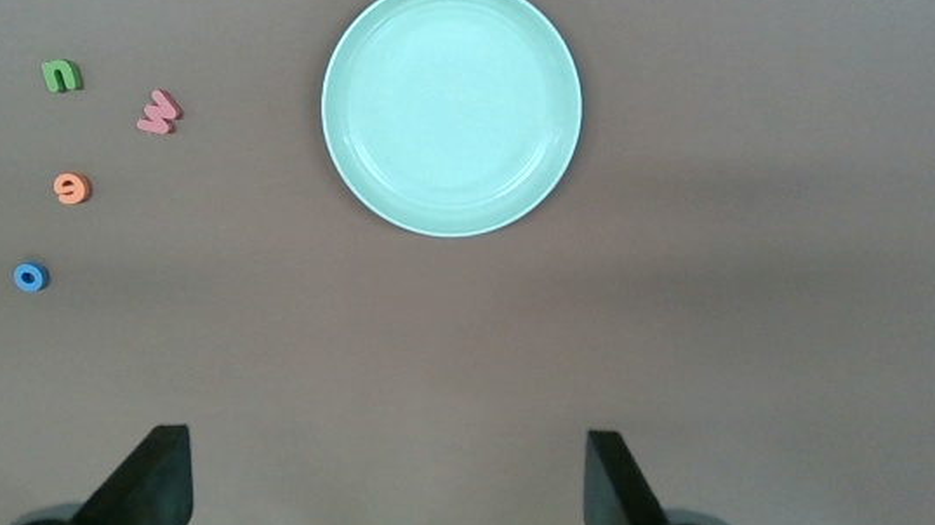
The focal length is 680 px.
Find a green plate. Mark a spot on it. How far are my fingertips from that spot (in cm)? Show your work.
Where the fingertips would meet: pixel (394, 445), depth ≈ 16.4 cm
Green plate: pixel (452, 108), depth ≈ 53.5 cm
Ahead = object depth − fingertip depth = 53.5 − 16.4 = 37.1 cm
Right of the fingertips ≈ 2.2 cm
Down from the fingertips ≈ -13.3 cm
Distance = √(ahead² + right² + down²) = √(37.1² + 2.2² + (-13.3)²) = 39.5 cm
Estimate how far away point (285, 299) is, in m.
0.587
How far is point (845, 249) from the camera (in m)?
0.567
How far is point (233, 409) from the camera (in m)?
0.617
